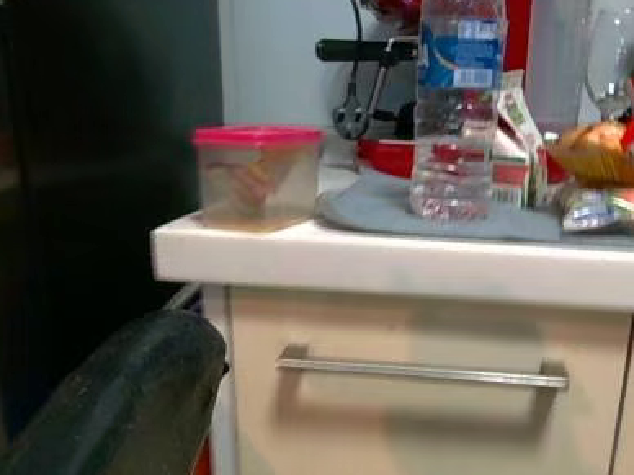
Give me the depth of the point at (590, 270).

approximately 0.410 m

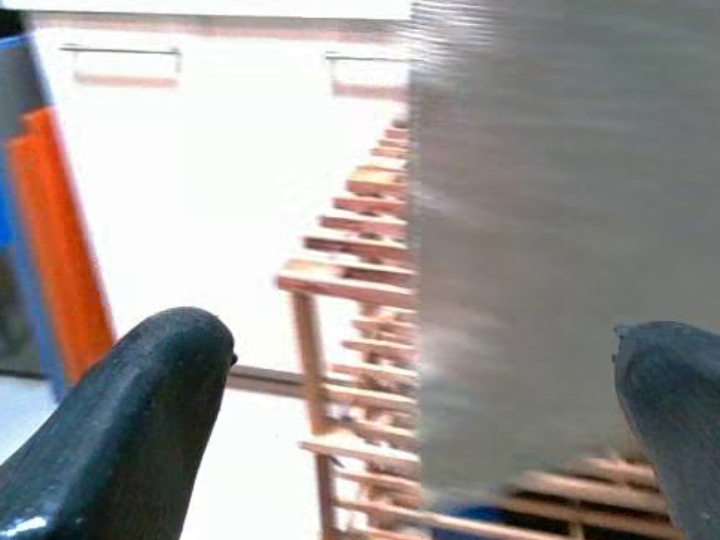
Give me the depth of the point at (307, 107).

approximately 0.944 m

